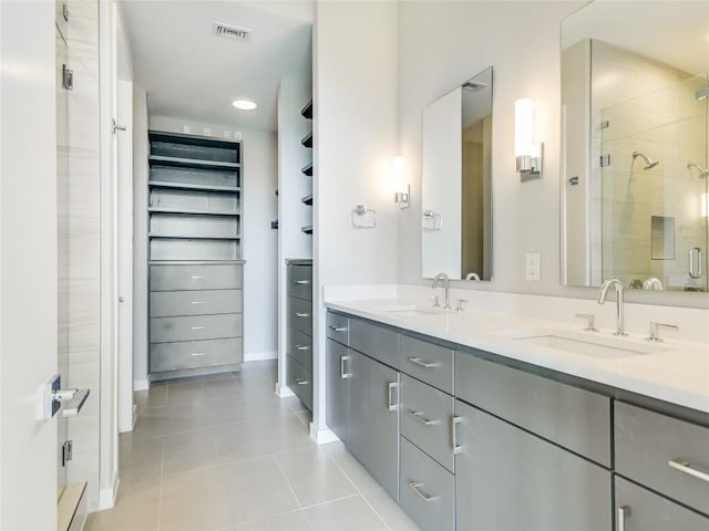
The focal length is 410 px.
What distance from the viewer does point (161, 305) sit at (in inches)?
149

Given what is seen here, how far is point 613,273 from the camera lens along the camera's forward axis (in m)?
1.46

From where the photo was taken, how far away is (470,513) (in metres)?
1.33

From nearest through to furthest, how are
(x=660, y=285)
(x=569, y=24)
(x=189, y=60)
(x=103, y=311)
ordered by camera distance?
(x=660, y=285) < (x=569, y=24) < (x=103, y=311) < (x=189, y=60)

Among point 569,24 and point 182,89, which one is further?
point 182,89

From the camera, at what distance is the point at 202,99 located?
383cm

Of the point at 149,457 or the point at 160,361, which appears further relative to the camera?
the point at 160,361

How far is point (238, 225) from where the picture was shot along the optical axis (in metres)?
4.54

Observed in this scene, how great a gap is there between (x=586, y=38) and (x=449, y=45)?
918mm

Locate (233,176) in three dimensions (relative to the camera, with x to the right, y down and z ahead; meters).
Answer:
(-1.40, -1.03, 4.69)

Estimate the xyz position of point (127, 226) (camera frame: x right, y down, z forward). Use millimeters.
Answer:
(-1521, -264, 2721)

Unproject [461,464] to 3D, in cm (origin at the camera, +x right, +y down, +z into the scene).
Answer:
(36, 67, 137)

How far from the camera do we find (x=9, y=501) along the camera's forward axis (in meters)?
0.59

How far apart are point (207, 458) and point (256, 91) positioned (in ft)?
9.84

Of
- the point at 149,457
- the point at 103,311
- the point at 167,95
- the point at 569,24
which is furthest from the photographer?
the point at 167,95

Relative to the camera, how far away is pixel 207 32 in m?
2.73

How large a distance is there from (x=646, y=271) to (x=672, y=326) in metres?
0.20

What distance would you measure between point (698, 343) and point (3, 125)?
1.70m

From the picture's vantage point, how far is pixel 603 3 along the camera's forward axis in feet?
4.90

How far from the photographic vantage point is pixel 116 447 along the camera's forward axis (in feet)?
6.80

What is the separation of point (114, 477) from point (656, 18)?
2.94 m

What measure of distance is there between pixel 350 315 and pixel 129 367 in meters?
1.64

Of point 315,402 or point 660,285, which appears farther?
point 315,402
